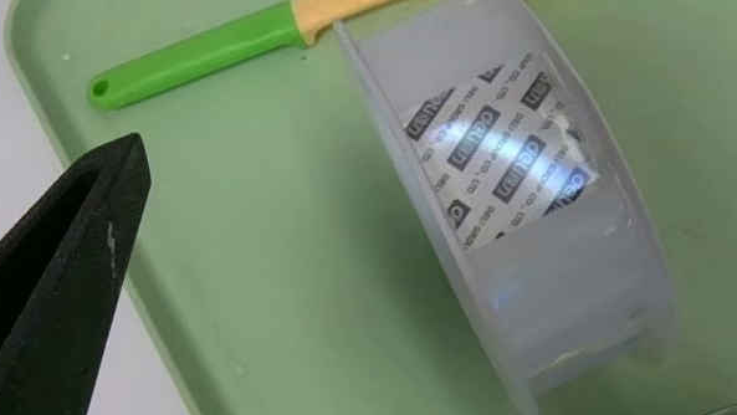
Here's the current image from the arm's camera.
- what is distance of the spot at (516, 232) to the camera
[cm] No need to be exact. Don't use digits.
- fifteen centimetres
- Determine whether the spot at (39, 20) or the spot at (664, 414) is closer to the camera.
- the spot at (664, 414)
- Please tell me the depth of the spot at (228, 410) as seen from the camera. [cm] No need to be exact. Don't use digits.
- twenty-four centimetres
